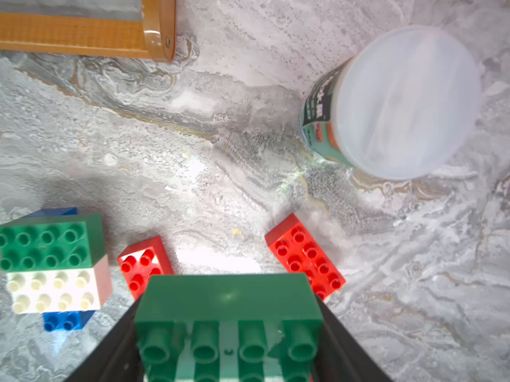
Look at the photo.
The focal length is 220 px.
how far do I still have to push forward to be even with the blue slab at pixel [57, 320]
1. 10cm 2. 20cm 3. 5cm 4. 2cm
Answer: 3. 5cm
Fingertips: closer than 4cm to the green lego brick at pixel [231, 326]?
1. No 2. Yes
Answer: 2. Yes
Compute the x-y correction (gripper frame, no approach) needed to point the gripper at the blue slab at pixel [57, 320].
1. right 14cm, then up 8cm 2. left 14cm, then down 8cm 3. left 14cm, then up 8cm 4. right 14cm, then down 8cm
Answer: 2. left 14cm, then down 8cm
